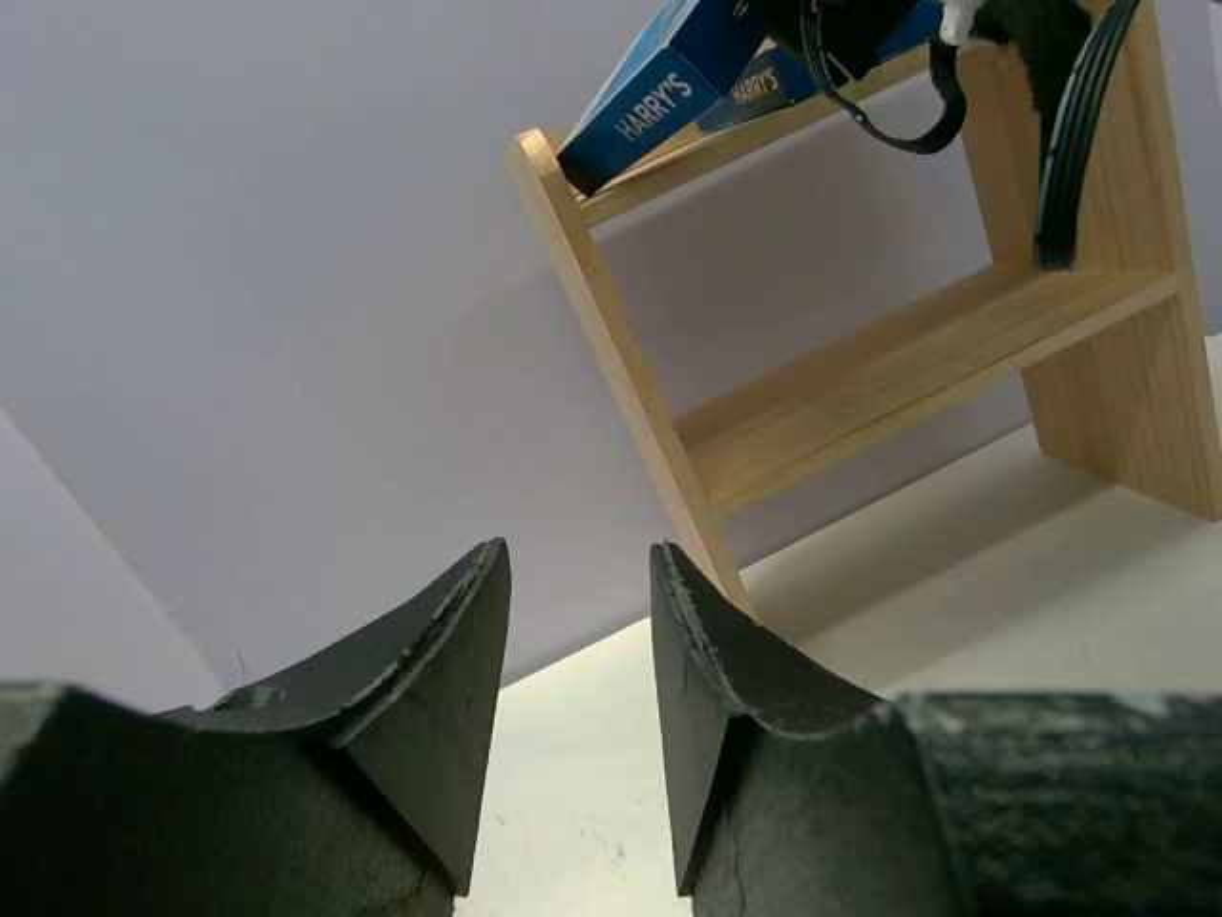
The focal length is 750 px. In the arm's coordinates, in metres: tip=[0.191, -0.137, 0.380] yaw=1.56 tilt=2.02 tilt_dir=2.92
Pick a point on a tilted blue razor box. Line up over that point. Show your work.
Tilted blue razor box: at (650, 100)
Spot straight below the gripper: below the image
Gap right in the image: about 0.060 m
Gap up in the image: about 0.283 m
Image right, in the arm's axes = (cos(yaw), sin(yaw)) = (cos(1.56), sin(1.56)) = (0.011, 1.000)
Image up, in the arm's axes = (-sin(yaw), cos(yaw)) = (-1.000, 0.011)
Move = gap right * image right + gap up * image up = 0.060 * (0.011, 1.000) + 0.283 * (-1.000, 0.011) = (-0.282, 0.063) m
Target = tip + move = (0.191, -0.137) + (-0.282, 0.063) = (-0.091, -0.074) m
Distance to move = sqrt((-0.282)^2 + 0.063^2) = 0.289 m
Lined up to begin with (within 0.02 m)? 0.289 >= 0.02, so no
